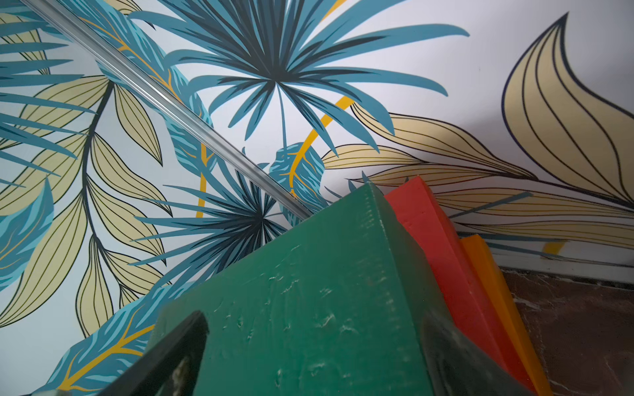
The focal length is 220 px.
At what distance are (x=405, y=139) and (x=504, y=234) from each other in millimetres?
235

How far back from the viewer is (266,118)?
0.433 m

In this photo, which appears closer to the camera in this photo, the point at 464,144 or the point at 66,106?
the point at 464,144

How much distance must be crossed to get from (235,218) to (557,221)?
24.53 inches

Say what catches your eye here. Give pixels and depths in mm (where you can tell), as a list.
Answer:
- orange (493, 274): 294 mm
- red shoebox (435, 233)

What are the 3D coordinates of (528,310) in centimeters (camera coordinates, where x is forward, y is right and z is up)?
(33.6, 32.8, -16.4)

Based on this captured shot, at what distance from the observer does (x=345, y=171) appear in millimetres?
452

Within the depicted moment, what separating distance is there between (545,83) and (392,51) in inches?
5.57

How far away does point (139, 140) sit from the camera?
49.7cm

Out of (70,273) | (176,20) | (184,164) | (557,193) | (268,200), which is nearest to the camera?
(557,193)

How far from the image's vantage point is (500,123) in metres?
0.247

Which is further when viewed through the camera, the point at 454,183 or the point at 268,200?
the point at 268,200

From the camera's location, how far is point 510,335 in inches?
9.71

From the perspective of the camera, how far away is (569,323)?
301mm

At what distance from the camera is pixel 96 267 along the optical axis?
0.439 metres

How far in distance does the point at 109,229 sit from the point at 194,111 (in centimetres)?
29.7

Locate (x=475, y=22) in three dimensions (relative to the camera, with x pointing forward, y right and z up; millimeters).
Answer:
(193, 143, 140)

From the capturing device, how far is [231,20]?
0.302m
